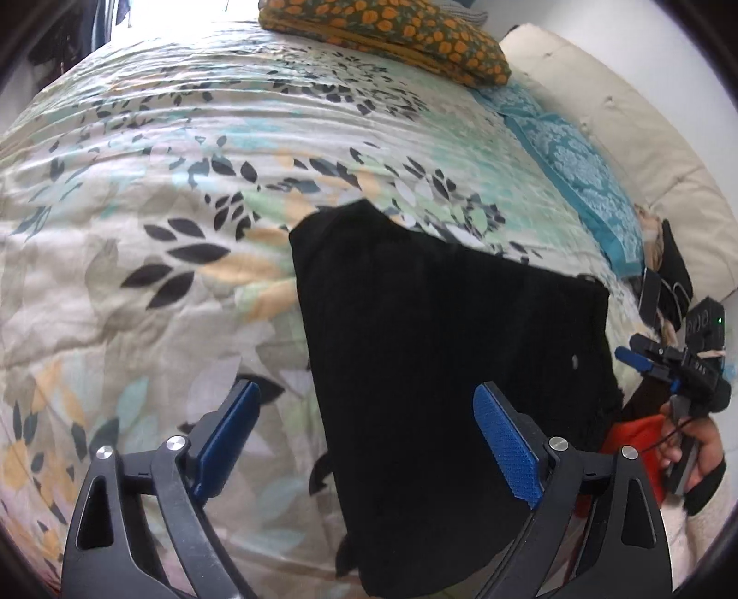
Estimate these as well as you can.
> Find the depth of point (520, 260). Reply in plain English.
Point (520, 260) appears at a camera distance of 333 mm.
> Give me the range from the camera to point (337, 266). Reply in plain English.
The camera is separated from point (337, 266) by 165 mm.
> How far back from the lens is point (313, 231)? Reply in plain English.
From the viewpoint of this photo, point (313, 231) is 177 mm away.
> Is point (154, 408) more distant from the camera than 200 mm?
no
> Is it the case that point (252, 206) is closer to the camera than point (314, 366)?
no
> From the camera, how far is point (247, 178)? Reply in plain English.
In camera coordinates, point (247, 178) has a depth of 226 mm.
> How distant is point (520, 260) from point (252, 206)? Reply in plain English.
As the crow flies, point (252, 206) to point (520, 260) is 322 mm.
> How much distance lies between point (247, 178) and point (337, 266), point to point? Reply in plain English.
Point (337, 266) lies at a distance from point (247, 178) of about 143 mm.
